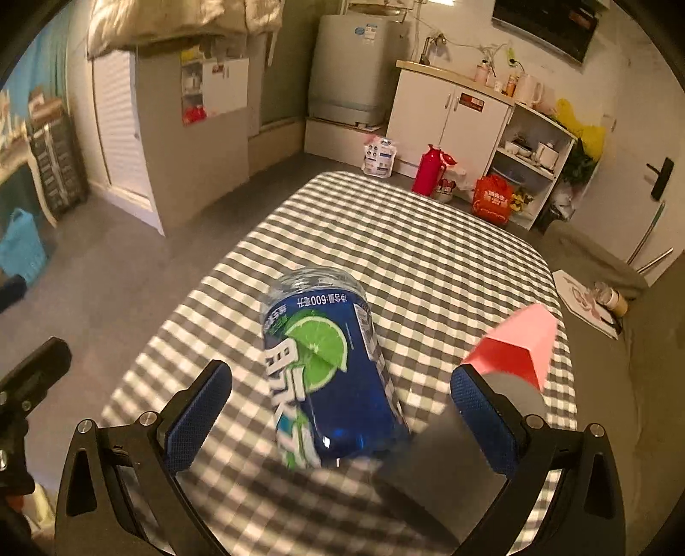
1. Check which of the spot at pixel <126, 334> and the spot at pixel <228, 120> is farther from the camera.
spot at pixel <228, 120>
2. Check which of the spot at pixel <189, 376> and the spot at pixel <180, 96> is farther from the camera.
spot at pixel <180, 96>
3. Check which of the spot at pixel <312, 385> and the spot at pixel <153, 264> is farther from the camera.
spot at pixel <153, 264>
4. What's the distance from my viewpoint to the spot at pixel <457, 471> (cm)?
9.0
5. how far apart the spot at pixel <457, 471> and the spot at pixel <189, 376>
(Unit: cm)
17.9
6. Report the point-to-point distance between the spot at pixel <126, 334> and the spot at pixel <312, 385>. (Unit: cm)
89.3
